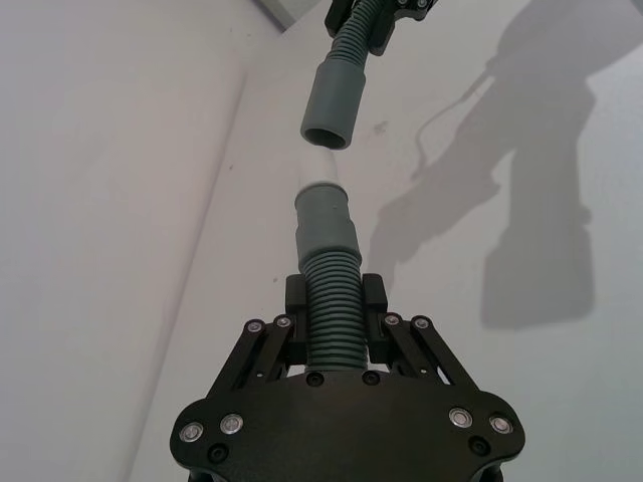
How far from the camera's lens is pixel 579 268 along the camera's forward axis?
221 mm

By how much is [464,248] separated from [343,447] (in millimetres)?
213

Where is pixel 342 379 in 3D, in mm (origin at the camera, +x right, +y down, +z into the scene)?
(5, 35, 101)

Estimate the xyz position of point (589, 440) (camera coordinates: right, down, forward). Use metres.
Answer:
(0.120, 0.088, 0.175)

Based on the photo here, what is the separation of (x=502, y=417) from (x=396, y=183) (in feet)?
0.927

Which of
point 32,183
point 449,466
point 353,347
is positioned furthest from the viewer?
point 32,183

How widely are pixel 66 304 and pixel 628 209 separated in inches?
20.35

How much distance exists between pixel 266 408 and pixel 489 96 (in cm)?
34.8

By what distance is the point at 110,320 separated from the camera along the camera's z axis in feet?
1.534

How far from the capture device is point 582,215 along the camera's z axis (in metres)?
0.238

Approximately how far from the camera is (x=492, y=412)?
0.093 meters

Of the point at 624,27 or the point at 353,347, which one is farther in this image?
the point at 624,27

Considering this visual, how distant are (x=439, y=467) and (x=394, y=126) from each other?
1.218ft

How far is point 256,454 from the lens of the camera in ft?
0.277

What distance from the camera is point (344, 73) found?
0.610ft

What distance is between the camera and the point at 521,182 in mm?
277

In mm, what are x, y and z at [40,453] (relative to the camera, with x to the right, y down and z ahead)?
(-274, 206, 383)

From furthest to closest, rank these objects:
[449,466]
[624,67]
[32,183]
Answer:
[32,183] → [624,67] → [449,466]

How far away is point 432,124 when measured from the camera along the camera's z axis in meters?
0.375

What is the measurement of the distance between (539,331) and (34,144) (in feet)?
1.799

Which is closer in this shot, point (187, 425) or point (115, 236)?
point (187, 425)

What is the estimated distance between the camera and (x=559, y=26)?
0.348 m

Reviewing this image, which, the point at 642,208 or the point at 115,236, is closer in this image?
the point at 642,208
